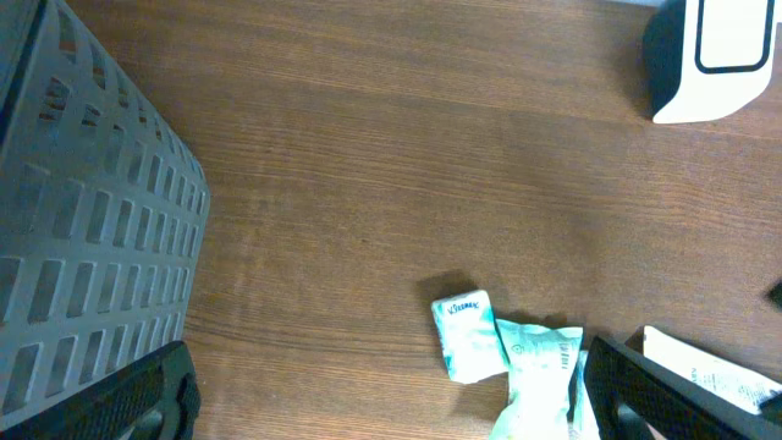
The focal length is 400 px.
Q1. right of the claw: the grey perforated plastic bin at column 104, row 191? True or false?
A1. False

Q2. Determine if the end effector, advanced 8 centimeters along its pointing direction, would still be short of the grey perforated plastic bin at column 104, row 191. True or false?
A2. True

